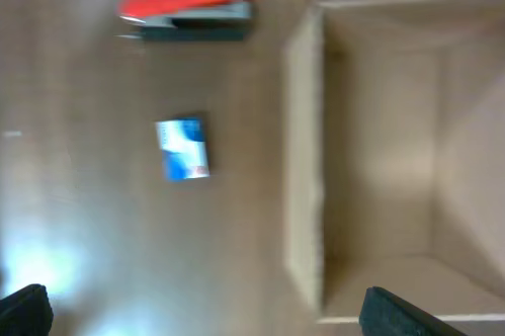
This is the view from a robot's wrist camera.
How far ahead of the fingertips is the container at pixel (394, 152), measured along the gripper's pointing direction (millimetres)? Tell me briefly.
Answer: 206 mm more.
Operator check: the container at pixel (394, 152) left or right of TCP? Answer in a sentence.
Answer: It's right for the container at pixel (394, 152).
